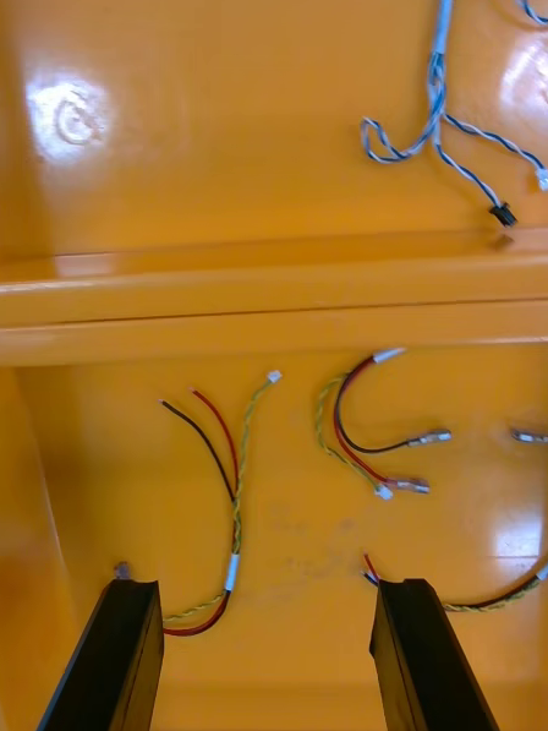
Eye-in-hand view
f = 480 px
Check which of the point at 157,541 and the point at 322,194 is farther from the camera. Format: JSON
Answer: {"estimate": "point at 157,541"}
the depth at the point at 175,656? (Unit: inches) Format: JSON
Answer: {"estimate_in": 11.6}
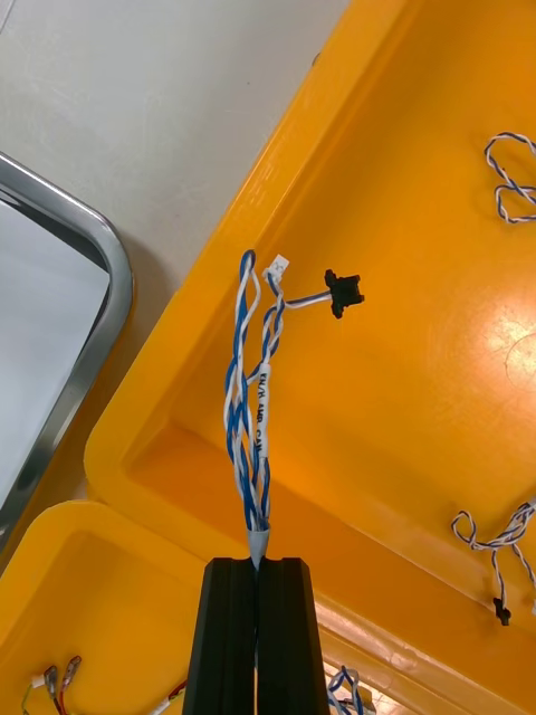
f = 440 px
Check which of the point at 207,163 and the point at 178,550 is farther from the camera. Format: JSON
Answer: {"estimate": "point at 207,163"}
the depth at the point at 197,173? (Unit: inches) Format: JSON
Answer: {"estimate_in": 8.7}
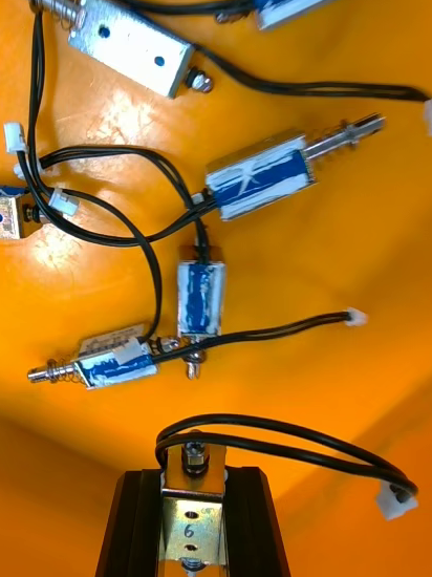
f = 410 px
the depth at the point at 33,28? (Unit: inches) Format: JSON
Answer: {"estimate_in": 4.2}
